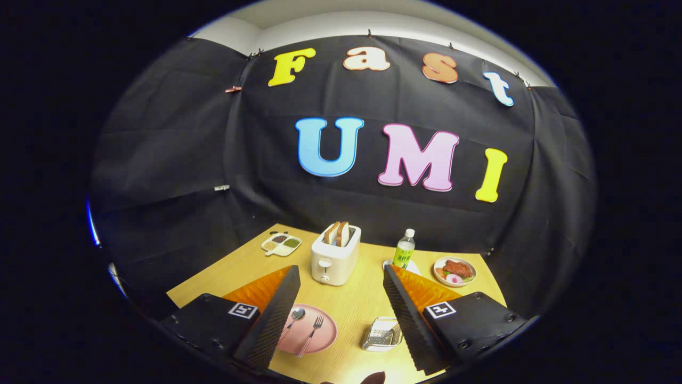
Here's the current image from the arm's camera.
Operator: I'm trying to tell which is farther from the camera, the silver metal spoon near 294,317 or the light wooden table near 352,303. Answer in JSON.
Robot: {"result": "light wooden table"}
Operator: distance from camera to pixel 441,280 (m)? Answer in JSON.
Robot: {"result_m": 0.507}
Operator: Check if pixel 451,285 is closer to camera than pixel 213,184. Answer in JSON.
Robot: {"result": true}
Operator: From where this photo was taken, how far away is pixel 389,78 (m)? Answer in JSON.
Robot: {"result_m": 0.587}
